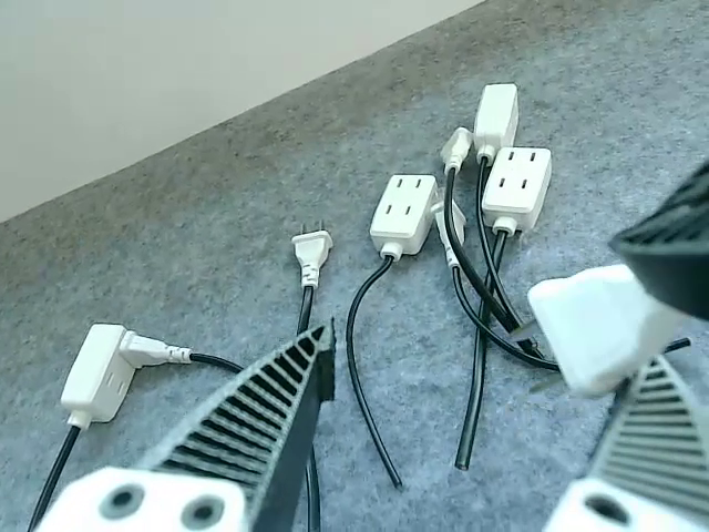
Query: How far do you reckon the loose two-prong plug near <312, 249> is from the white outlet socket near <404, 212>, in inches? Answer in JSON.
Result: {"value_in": 2.3}
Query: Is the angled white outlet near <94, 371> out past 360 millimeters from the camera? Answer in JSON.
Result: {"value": false}
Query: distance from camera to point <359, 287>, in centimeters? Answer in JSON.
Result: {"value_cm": 28.3}
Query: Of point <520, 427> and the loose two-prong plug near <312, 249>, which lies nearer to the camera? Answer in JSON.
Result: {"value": "point <520, 427>"}
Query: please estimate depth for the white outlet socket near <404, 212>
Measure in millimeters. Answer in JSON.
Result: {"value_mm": 282}
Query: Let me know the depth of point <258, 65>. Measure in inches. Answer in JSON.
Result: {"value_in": 16.7}
